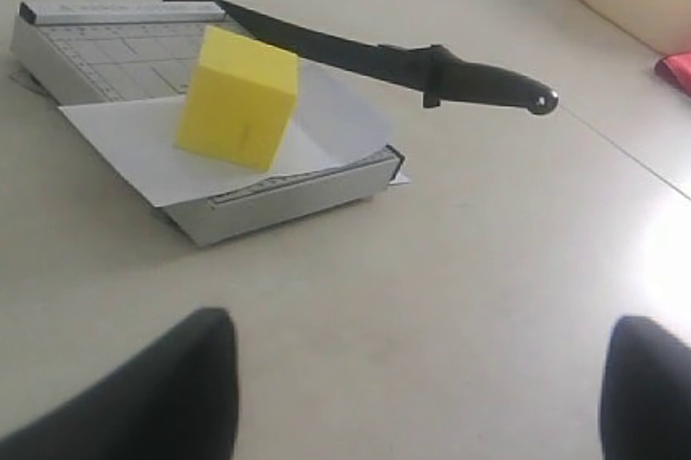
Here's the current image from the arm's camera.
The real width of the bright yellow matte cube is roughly 6.1 cm.
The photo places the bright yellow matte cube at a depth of 46.7 cm.
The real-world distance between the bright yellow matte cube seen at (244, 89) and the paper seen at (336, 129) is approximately 11.9 cm.
